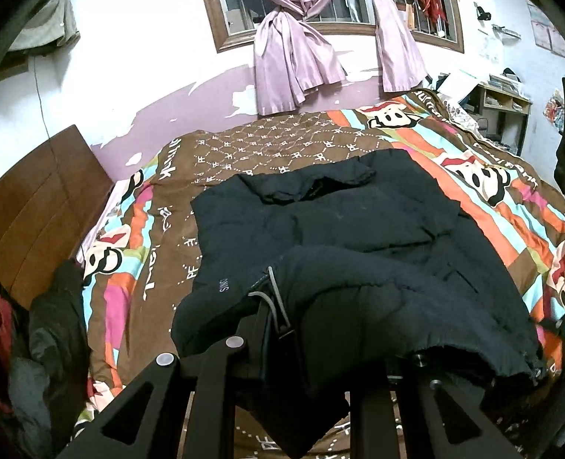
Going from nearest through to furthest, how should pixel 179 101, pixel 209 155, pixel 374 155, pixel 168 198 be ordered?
pixel 374 155 < pixel 168 198 < pixel 209 155 < pixel 179 101

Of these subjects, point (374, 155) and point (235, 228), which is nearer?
point (235, 228)

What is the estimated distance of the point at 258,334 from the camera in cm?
8.4

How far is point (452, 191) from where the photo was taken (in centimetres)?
41.3

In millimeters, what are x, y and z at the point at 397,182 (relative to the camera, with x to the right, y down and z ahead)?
(242, -101, 433)

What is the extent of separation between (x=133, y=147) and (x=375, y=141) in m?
1.198

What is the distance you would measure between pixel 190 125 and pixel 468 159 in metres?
1.294

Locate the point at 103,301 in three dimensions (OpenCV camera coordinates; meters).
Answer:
(-0.435, 0.166, 0.405)

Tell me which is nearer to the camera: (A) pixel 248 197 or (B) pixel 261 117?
(A) pixel 248 197

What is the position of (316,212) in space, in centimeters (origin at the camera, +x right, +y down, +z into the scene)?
(5.6, -2.8, 37.6)

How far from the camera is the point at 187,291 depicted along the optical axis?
36.6 centimetres

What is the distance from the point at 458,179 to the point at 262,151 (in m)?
0.610

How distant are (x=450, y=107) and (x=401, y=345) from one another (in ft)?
4.665

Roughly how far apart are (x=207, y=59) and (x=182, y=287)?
1.077 metres

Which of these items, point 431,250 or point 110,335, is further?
point 110,335

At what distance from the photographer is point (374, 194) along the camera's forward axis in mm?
404

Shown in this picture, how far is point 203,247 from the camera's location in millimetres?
373

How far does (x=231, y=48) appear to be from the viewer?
84.3 centimetres

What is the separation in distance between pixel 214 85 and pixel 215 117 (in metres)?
0.183

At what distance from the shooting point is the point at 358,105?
117.0cm

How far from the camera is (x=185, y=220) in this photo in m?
0.508

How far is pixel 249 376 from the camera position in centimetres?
6.2

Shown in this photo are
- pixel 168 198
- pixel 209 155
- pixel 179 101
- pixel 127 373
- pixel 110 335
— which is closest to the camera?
pixel 127 373
